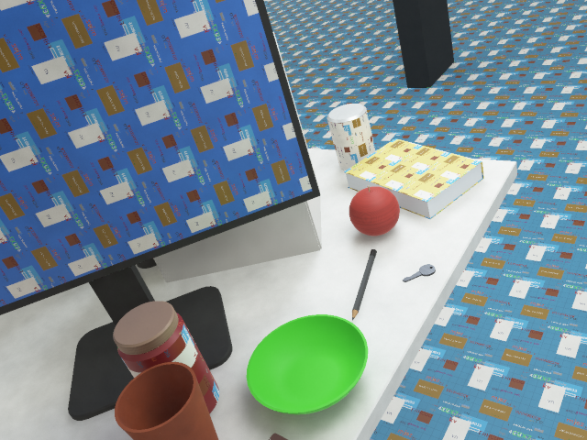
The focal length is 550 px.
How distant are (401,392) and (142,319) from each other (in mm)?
1010

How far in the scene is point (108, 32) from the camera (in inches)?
22.63

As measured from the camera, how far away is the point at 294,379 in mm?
660

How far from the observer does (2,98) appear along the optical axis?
58.2 centimetres

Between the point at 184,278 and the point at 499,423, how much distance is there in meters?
0.864

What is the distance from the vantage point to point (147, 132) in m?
0.633

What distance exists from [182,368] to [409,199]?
18.04 inches

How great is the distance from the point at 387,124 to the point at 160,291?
2.119 metres

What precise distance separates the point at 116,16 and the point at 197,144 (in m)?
0.159

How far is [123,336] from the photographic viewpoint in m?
0.592

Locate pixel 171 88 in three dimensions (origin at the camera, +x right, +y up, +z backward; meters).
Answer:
(-0.133, 0.145, -0.616)

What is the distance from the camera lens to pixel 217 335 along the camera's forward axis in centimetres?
75.3

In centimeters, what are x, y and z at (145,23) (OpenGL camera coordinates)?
(-15.2, 20.3, -57.8)

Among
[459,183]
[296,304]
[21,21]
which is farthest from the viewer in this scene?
[459,183]

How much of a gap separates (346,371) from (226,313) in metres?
0.227

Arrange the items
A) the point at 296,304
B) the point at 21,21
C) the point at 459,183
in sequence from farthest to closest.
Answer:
the point at 459,183, the point at 296,304, the point at 21,21

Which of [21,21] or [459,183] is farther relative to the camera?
[459,183]

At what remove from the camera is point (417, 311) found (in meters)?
0.700

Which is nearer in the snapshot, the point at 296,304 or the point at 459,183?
the point at 296,304

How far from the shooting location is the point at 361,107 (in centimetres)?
100.4

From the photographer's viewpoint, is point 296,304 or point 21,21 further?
point 296,304

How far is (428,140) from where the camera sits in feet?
8.334

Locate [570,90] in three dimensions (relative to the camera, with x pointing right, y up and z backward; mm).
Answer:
(1315, 617, -2572)
